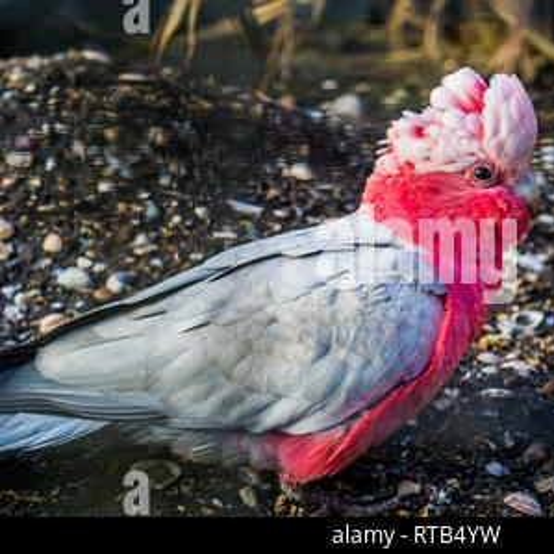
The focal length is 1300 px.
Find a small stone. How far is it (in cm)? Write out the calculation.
Position in the image: (158, 471)
Edge pixels: (132, 465), (178, 477)
Size in the image = √((178 − 132)² + (477 − 465)²) = 48 px
Actual size ≈ 2.2 cm
Distance = focal length × actual size ÷ size in the image = 1300 × 2.2 ÷ 48 = 59.6 cm
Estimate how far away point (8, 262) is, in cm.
71.7
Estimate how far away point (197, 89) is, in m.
0.695
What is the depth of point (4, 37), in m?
0.700
